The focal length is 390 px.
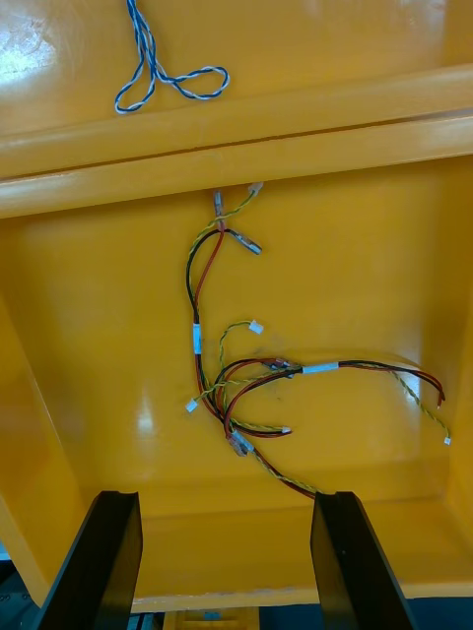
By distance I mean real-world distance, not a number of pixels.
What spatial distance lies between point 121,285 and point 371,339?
0.164 metres

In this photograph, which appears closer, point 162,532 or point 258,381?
point 258,381

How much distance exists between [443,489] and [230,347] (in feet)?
0.698

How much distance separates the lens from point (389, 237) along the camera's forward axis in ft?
0.744

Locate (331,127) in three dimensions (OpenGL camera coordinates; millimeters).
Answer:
(39, 71, -147)

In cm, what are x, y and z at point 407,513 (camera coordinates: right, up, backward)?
(14.2, -15.8, -30.6)

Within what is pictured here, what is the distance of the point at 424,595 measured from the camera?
10.36 inches

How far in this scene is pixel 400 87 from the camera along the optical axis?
14.1 cm

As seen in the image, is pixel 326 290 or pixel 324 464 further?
pixel 324 464

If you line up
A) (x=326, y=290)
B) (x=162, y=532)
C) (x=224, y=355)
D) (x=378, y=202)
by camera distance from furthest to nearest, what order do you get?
(x=162, y=532) > (x=224, y=355) > (x=326, y=290) > (x=378, y=202)

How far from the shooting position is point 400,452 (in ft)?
0.966

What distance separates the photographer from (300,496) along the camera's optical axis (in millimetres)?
315

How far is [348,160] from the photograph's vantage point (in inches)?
5.95

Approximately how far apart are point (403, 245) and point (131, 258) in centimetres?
16.2

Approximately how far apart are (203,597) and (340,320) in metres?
0.217

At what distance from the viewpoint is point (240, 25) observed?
18.5cm

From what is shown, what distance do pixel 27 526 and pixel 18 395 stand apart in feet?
0.282

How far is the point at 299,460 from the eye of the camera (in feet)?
0.981

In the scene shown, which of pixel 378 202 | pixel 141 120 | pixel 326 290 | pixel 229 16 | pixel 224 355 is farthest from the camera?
pixel 224 355

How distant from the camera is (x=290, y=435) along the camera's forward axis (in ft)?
0.948

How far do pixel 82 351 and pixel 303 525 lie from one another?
0.719ft

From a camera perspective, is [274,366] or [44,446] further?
[44,446]

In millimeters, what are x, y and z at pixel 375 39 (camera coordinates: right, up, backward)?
(72, 134, -187)
